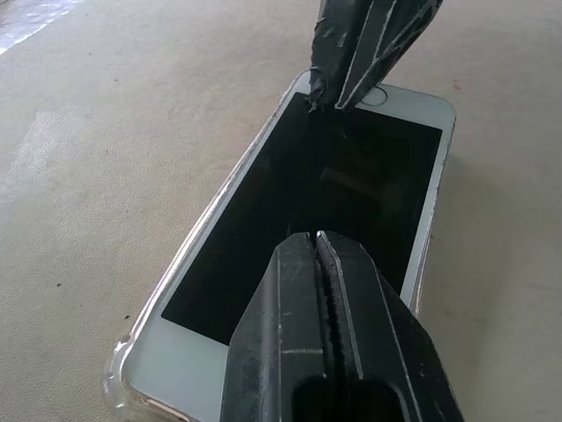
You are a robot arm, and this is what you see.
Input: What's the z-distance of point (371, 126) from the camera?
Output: In camera coordinates, point (371, 126) has a depth of 136 mm.
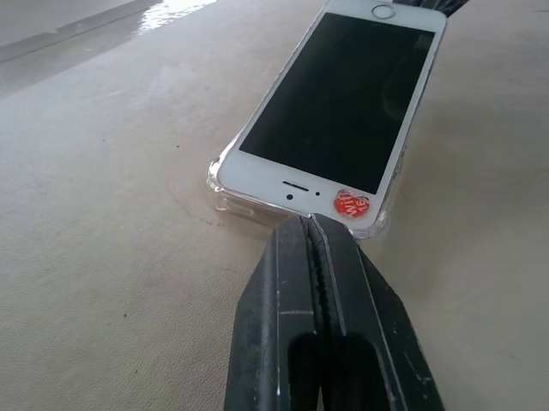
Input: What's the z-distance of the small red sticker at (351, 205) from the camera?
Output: In camera coordinates, the small red sticker at (351, 205) has a depth of 111 mm.
